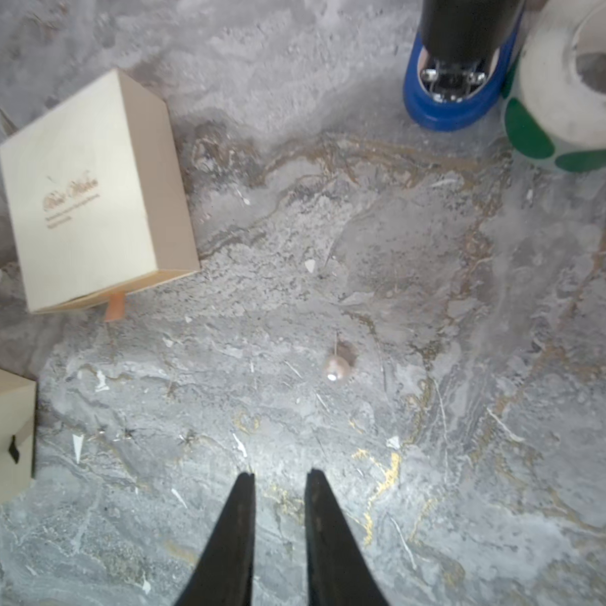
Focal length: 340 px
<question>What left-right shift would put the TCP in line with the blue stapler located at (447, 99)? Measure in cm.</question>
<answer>Right by 6.5cm.</answer>
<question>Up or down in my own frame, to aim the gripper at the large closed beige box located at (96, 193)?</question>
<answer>Up.</answer>
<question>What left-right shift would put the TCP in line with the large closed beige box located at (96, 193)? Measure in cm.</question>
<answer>Left by 9.5cm.</answer>
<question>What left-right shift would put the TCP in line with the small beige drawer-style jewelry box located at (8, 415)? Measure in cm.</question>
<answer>Left by 18.4cm.</answer>
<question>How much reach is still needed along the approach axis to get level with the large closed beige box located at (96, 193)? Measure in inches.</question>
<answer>Around 4.4in.</answer>
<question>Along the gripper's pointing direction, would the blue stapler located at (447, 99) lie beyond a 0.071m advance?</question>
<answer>Yes.</answer>
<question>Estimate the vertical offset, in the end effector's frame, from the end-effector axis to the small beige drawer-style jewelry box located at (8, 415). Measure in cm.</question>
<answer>Down by 7.7cm.</answer>
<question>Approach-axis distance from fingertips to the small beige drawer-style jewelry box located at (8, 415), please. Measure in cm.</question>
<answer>Around 10.5cm.</answer>
